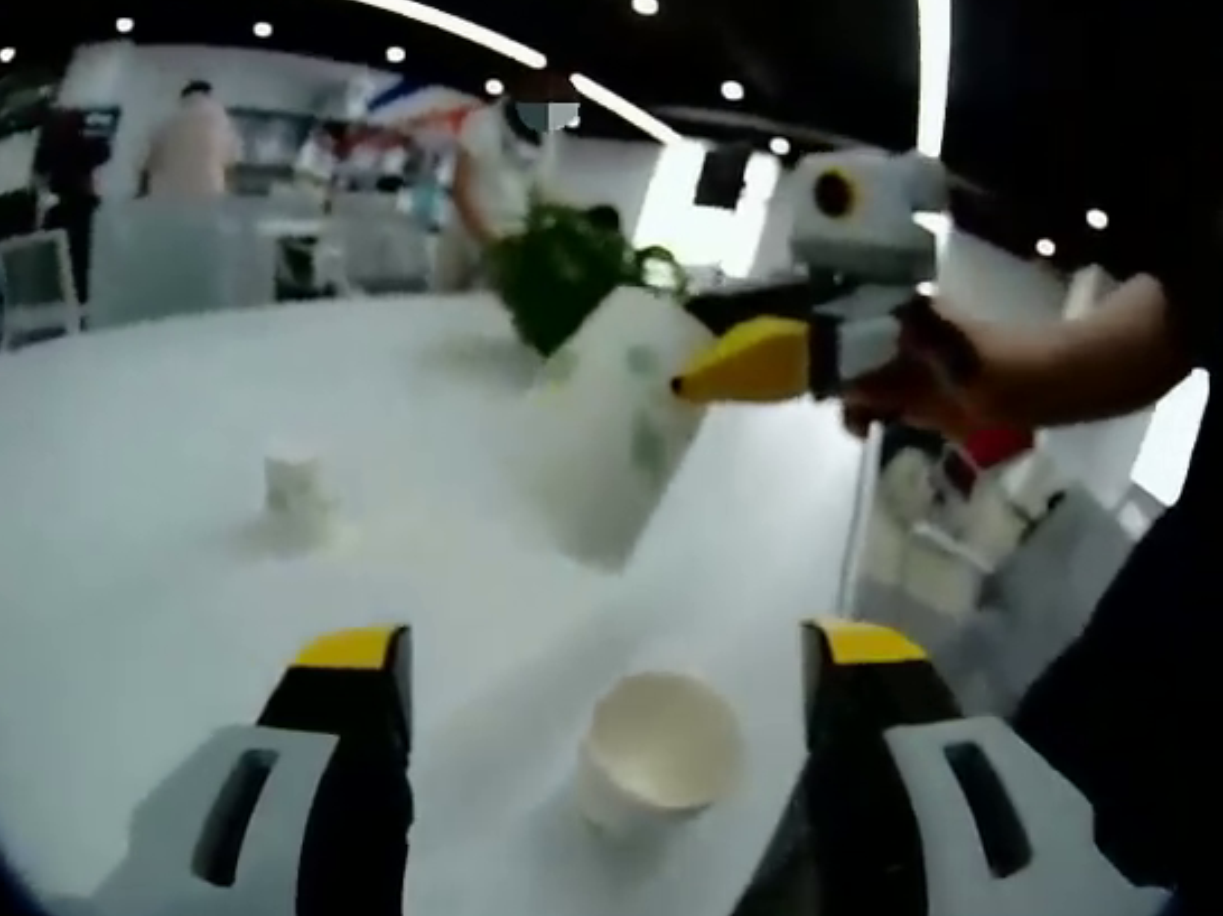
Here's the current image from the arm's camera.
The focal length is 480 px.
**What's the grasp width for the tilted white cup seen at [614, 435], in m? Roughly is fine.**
Roughly 0.06 m.

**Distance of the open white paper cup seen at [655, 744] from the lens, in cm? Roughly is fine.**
Roughly 17 cm.

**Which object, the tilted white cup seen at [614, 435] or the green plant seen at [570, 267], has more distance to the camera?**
The green plant.

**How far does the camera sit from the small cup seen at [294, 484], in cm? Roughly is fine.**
Roughly 31 cm.

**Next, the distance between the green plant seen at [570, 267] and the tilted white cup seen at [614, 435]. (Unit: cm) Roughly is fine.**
Roughly 59 cm.

